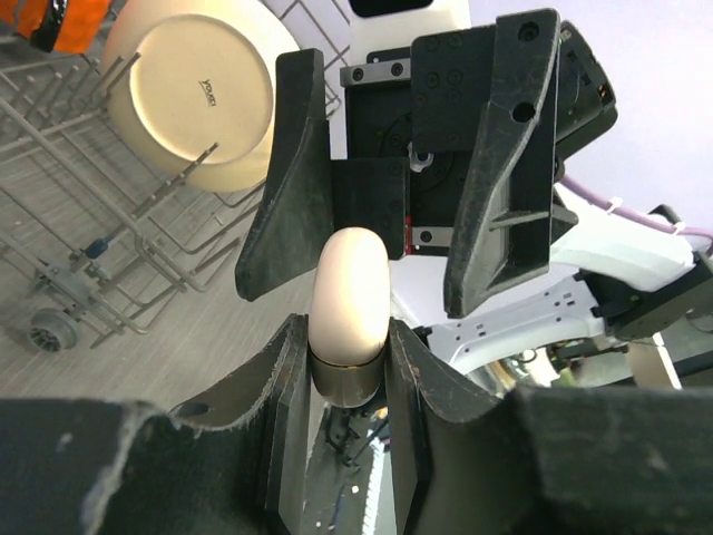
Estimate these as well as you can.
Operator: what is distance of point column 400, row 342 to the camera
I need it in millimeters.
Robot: Approx. 113 millimeters.
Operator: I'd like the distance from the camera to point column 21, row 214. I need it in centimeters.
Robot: Approx. 36.3 centimeters.
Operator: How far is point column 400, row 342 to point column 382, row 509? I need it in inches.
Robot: Approx. 21.3 inches.
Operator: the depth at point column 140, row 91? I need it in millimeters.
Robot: Approx. 411 millimeters.
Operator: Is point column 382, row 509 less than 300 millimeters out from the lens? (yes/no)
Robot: No.
